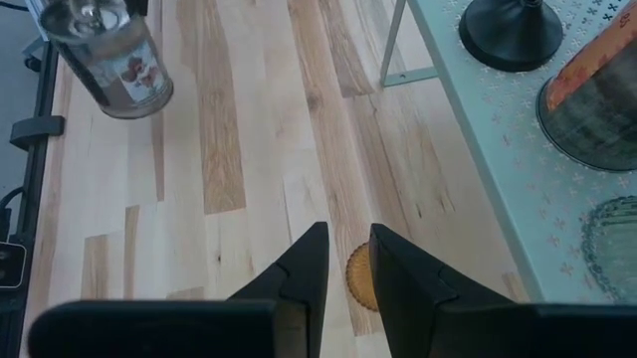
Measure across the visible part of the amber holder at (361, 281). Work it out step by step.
True span ≈ 5.7 cm
Edges: (355, 248), (364, 307)
Span in the image = √((364 − 355)² + (307 − 248)²) = 60 px
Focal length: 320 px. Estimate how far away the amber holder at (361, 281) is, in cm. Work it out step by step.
Distance from the camera = focal length × true span ÷ span in the image = 320 × 5.7 ÷ 60 = 30.4 cm
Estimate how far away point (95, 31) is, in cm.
29.7
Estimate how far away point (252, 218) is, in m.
0.35
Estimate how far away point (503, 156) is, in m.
0.20
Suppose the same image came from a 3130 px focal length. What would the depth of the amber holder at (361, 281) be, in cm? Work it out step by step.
Distance from the camera = focal length × true span ÷ span in the image = 3130 × 5.7 ÷ 60 = 297.4 cm
